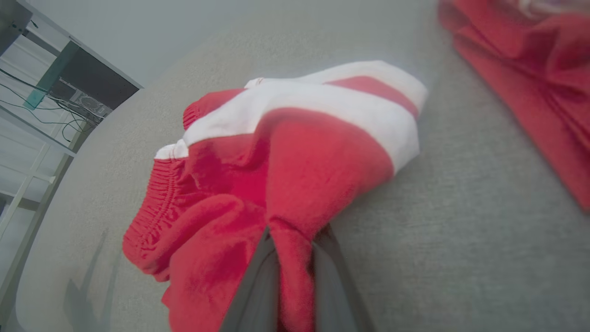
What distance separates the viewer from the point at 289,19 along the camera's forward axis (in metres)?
0.23

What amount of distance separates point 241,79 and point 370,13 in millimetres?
124

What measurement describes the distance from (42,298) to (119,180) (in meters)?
0.22

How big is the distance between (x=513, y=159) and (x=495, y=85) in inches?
1.46

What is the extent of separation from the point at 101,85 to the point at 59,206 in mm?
901

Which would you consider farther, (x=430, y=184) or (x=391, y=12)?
(x=391, y=12)

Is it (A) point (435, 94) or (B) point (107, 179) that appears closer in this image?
(A) point (435, 94)

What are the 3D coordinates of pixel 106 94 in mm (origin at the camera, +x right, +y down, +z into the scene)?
(-910, -344, 1080)

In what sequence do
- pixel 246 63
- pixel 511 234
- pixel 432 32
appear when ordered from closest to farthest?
pixel 511 234
pixel 432 32
pixel 246 63

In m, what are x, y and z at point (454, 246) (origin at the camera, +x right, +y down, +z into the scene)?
(0.064, 0.032, 0.088)

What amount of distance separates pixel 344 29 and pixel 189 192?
0.535ft

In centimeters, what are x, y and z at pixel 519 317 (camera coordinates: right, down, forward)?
(7.7, 5.2, 7.2)

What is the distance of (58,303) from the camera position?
0.861 feet

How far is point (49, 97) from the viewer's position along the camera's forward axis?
0.93 metres

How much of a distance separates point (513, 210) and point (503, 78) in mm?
60

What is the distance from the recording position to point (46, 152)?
138.2 centimetres

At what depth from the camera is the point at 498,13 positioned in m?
0.10

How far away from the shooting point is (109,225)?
0.24m

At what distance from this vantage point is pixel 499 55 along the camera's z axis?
0.324 ft

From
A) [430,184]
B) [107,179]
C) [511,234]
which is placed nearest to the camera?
[511,234]

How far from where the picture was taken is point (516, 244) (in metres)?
0.08

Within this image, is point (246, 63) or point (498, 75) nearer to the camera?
point (498, 75)

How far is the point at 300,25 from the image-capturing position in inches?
8.38
